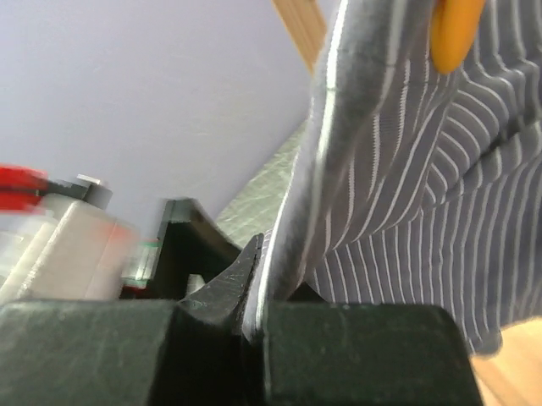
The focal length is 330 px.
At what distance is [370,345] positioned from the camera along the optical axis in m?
0.031

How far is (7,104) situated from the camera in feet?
1.908

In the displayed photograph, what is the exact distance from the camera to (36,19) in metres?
0.559

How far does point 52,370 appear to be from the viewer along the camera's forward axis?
3.0 cm

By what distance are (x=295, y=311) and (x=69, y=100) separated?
73.7 cm

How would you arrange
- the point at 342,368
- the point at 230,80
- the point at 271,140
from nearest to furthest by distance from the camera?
the point at 342,368
the point at 230,80
the point at 271,140

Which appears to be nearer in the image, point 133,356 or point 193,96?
point 133,356

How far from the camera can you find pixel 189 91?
72.2cm

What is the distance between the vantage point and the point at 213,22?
0.693 metres

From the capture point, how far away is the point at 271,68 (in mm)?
792

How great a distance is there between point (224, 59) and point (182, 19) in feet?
0.375

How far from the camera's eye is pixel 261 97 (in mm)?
808

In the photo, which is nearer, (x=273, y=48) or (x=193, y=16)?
(x=193, y=16)

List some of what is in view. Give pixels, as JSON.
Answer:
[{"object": "orange peg", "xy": [453, 25]}]

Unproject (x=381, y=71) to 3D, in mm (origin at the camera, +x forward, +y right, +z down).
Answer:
(75, 24, -30)

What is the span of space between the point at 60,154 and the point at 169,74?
26.9cm

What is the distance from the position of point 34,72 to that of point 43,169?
0.590 feet

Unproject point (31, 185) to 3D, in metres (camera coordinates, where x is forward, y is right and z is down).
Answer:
(0.109, -0.081, -0.005)
